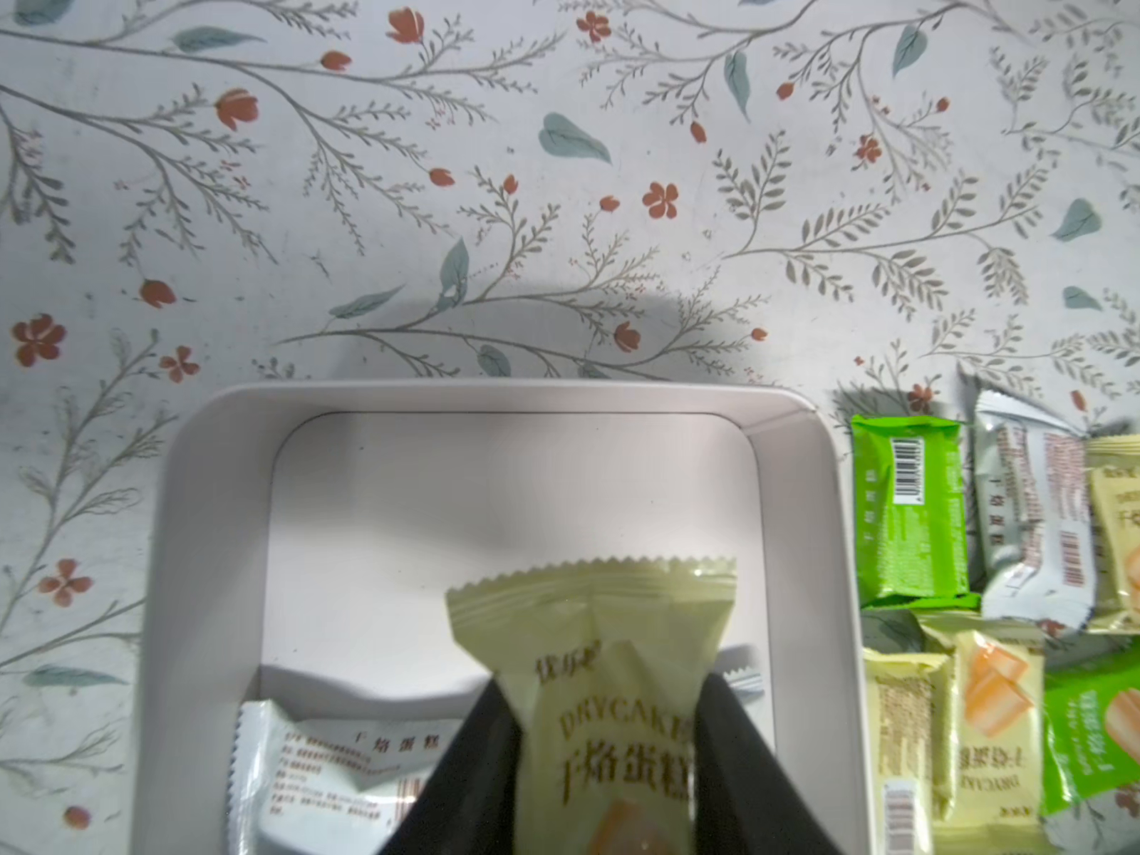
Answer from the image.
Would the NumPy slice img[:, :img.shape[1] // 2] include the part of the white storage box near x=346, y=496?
Yes
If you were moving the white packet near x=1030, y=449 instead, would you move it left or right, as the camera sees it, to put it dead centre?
Left
